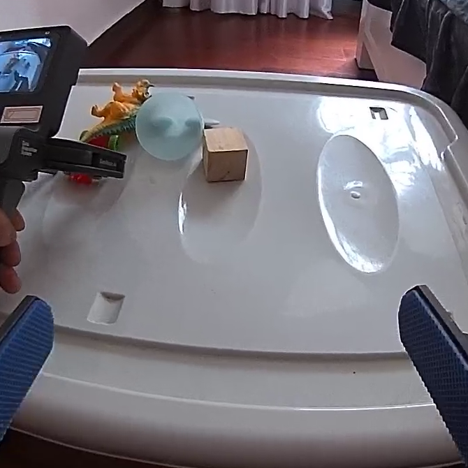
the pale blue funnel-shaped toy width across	6.3 cm
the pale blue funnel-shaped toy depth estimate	38.0 cm
